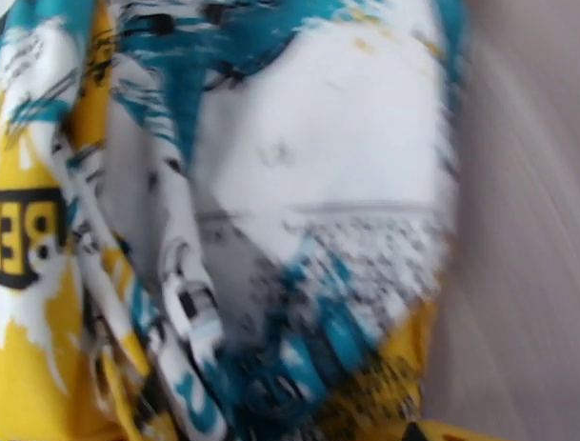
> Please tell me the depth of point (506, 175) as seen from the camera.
Approx. 107 millimetres.
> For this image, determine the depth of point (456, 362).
Approx. 104 millimetres.
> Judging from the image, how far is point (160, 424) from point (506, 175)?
Approx. 112 millimetres.
